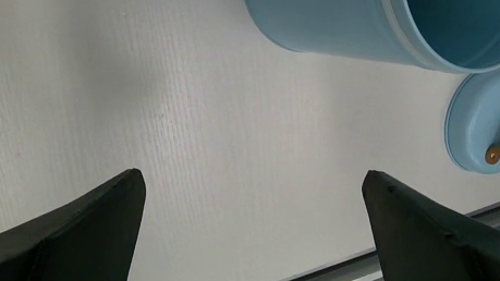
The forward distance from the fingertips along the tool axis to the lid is 183 mm.
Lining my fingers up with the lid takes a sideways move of 219 mm right.
